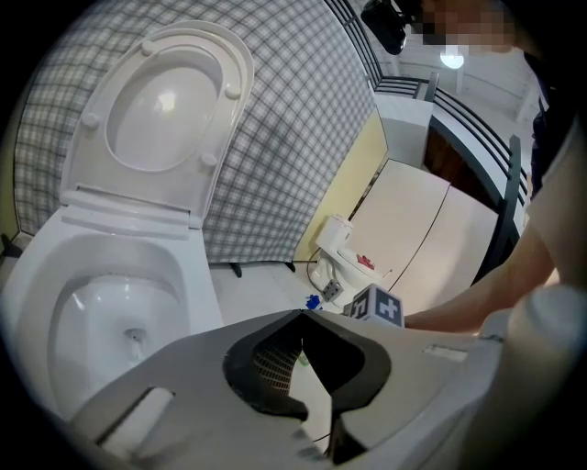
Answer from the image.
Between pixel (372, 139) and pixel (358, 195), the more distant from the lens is pixel (358, 195).
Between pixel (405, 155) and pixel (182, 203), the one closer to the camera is pixel (182, 203).
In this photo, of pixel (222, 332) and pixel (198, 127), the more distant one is pixel (198, 127).
